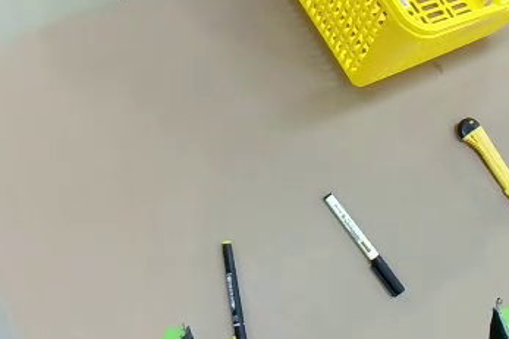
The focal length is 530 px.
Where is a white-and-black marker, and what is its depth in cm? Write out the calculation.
Position in the image: (379, 264)
Endpoints: (328, 194), (399, 294)
Apparent span = √((399 - 328)² + (294 - 194)²) = 123 px
Actual span ≈ 13.8 cm
Depth = focal length · actual span / apparent span = 530 · 13.8 / 123 = 59.5 cm
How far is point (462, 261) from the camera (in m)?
0.618
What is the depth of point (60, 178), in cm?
51.6
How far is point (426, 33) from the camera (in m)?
0.472
